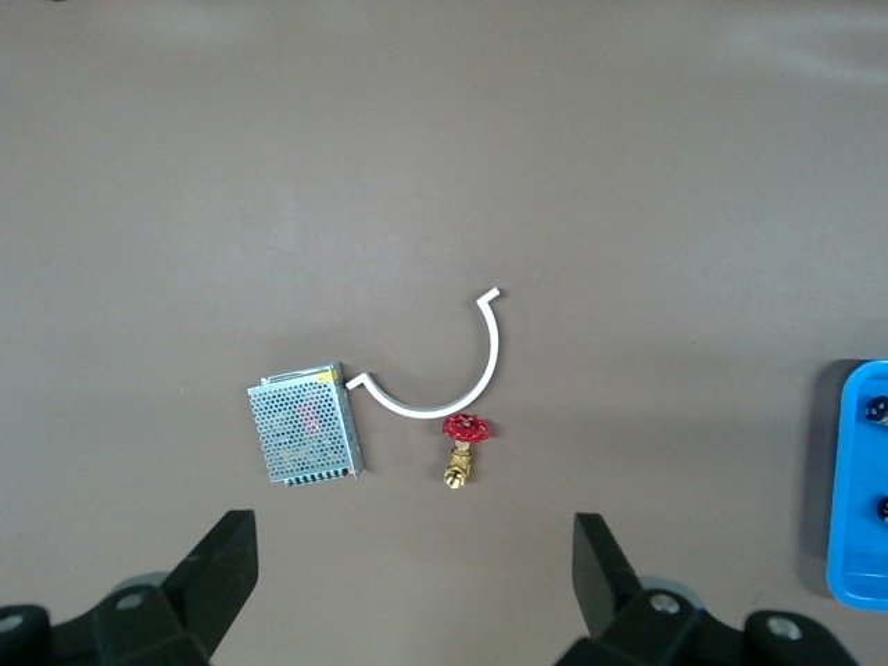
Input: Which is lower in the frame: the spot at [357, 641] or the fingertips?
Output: the spot at [357, 641]
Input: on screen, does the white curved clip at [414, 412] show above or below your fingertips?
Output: above
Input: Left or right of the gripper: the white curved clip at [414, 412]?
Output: left
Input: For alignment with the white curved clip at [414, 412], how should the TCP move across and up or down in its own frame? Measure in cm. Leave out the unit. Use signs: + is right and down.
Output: (-2.9, 5.8)
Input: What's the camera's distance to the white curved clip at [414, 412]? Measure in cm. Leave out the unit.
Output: 59.9
